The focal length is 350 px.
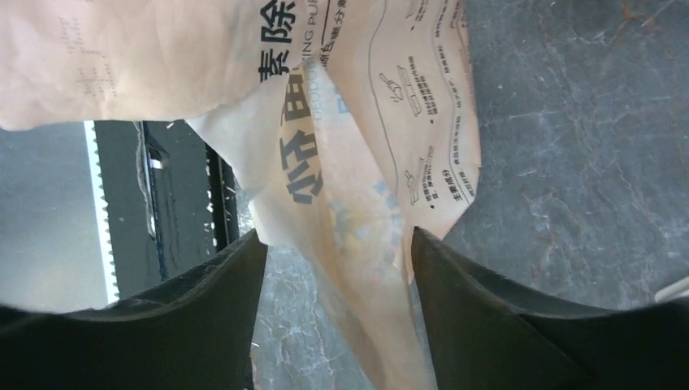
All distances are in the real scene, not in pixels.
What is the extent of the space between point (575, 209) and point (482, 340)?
0.226 metres

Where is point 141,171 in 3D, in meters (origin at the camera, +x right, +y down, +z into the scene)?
(-0.186, -0.022, 0.321)

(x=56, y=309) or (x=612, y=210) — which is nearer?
(x=612, y=210)

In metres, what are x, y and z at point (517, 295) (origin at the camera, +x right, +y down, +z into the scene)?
(0.039, 0.022, 0.078)

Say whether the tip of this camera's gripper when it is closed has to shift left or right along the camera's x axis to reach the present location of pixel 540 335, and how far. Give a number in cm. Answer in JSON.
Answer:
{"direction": "right", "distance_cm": 3.2}

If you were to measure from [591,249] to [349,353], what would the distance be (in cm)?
20.8

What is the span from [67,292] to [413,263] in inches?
15.41

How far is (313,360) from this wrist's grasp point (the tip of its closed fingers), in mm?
212

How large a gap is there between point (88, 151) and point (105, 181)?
3.4 centimetres

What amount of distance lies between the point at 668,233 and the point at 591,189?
0.058 meters

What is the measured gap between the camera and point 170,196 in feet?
1.051

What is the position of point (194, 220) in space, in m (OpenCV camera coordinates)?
(-0.136, 0.023, 0.319)

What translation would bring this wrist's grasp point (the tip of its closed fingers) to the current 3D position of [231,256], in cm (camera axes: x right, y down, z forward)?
(-3.3, 0.2, -3.9)

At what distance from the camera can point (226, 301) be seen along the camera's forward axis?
0.097 meters

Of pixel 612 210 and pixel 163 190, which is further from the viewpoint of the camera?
pixel 163 190

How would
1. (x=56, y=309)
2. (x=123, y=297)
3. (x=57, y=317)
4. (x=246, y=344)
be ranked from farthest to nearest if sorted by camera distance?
(x=56, y=309)
(x=123, y=297)
(x=246, y=344)
(x=57, y=317)

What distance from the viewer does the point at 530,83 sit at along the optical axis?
0.814ft

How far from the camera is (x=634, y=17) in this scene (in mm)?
230

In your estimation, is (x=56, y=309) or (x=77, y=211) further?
(x=56, y=309)

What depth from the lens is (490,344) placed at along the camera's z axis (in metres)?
0.071

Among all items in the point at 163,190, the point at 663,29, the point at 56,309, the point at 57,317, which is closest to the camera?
the point at 57,317

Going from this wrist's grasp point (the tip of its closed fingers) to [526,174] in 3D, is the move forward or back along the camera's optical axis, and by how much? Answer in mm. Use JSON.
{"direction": "forward", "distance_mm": 107}

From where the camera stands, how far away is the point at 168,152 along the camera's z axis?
1.032ft

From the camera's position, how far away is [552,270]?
0.261m

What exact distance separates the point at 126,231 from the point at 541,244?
36.4cm

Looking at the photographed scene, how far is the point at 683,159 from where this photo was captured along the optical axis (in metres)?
0.235

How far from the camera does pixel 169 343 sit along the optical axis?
6.6 centimetres
